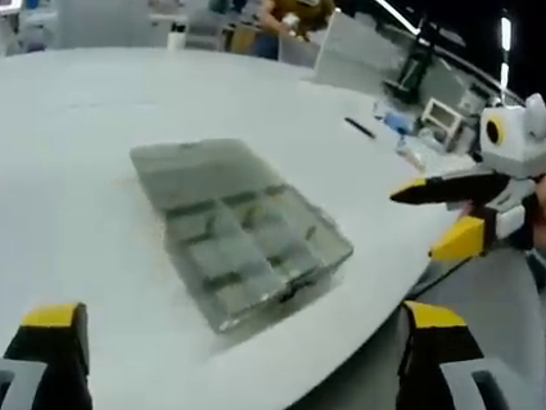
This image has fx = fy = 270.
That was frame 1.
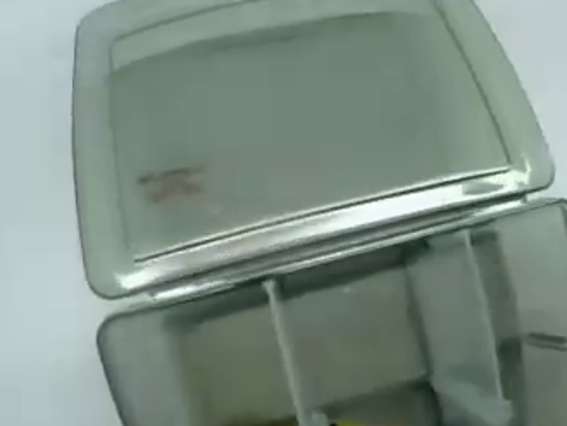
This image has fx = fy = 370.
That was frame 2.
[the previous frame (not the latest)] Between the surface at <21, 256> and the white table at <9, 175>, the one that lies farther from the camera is the white table at <9, 175>.
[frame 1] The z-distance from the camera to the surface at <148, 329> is 7.5 in.
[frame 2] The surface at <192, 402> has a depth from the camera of 5.1 in.
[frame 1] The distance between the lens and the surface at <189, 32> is 95.2 in.
